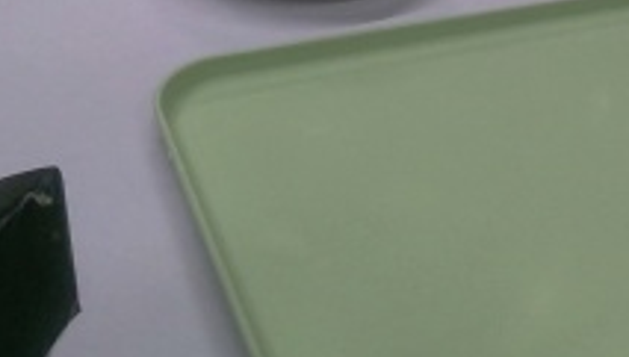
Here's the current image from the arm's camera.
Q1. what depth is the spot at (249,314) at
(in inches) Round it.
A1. Roughly 8 in.

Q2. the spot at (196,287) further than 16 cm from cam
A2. yes

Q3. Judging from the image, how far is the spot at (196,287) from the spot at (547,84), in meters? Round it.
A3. Straight line: 0.20 m.

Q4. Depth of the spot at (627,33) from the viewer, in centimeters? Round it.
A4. Approximately 36 cm.

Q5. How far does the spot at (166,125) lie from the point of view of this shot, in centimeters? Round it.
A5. Somewhere near 25 cm.

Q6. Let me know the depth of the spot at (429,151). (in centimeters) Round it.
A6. Roughly 27 cm from the viewpoint.

